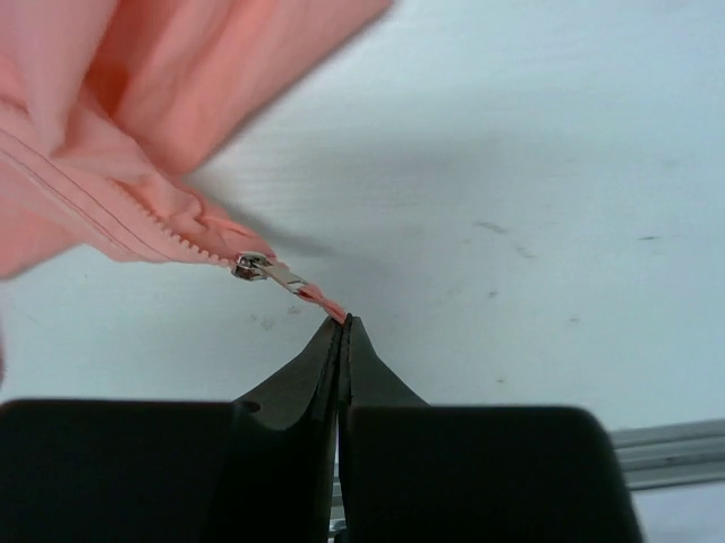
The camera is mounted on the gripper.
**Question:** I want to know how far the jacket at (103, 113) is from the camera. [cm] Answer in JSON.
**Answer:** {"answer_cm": 15.7}

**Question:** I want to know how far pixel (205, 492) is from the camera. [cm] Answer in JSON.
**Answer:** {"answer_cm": 3.1}

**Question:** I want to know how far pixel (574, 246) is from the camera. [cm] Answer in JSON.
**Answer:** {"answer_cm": 21.6}

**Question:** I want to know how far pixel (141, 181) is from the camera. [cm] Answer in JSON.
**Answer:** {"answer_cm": 16.0}

